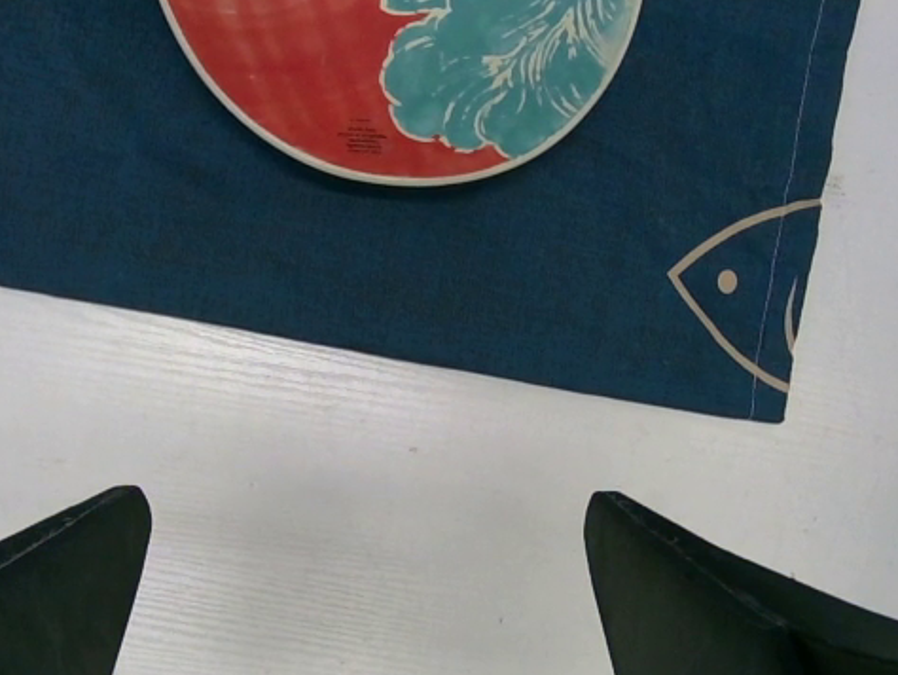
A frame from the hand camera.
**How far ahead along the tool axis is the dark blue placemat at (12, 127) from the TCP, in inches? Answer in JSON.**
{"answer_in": 8.3}

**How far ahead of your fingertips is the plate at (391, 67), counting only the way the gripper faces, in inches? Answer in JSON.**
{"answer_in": 9.6}

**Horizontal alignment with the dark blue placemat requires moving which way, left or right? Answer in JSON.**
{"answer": "left"}

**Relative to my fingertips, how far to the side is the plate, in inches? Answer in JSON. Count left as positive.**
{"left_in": -0.1}

